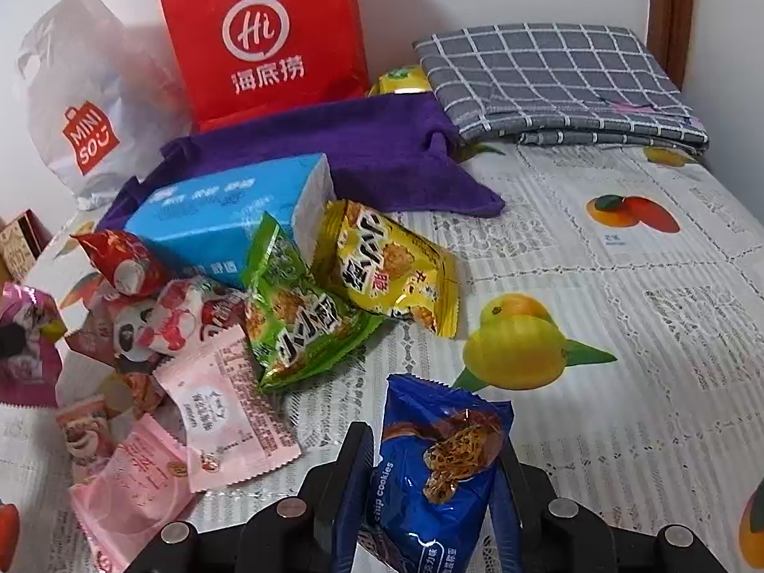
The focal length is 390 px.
If someone viewed this photo upside down, would the blue cookie packet @ (431,483) look higher than the yellow packet @ (368,258) to them?
Answer:
yes
If I put my fingers on the left side of the blue tissue pack @ (198,224), from the camera's view, are they between the blue tissue pack @ (198,224) and the yellow packet @ (368,258)?
Answer:
no
Suppose you stand behind the camera facing the same way. Which shoulder, left or right, is the fruit-print cloth @ (735,371) farther from?
Answer:
left
Someone named the side of the yellow packet @ (368,258) that the blue tissue pack @ (198,224) is on and got it wrong. Which side did they name, right or left?
Answer:
right
